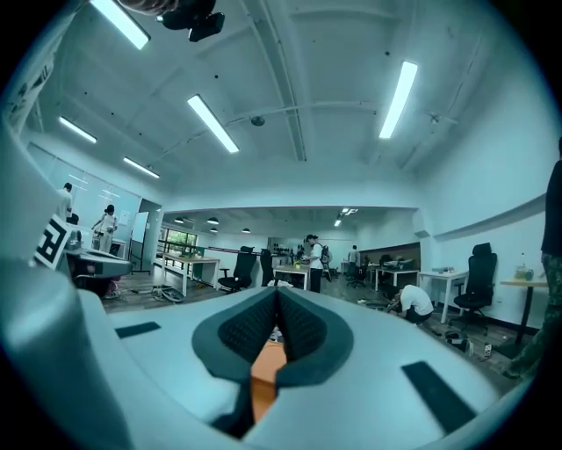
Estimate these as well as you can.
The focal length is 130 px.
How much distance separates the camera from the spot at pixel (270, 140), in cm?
276.9cm from the camera.
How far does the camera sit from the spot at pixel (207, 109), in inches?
53.8in or so.
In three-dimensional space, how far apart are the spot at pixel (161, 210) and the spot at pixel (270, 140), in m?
Just about 4.904m.
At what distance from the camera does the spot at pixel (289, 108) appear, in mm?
The camera is 1510mm from the spot at pixel (289, 108).
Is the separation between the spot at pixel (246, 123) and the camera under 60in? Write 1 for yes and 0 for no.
0
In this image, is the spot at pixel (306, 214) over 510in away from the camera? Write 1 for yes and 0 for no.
0
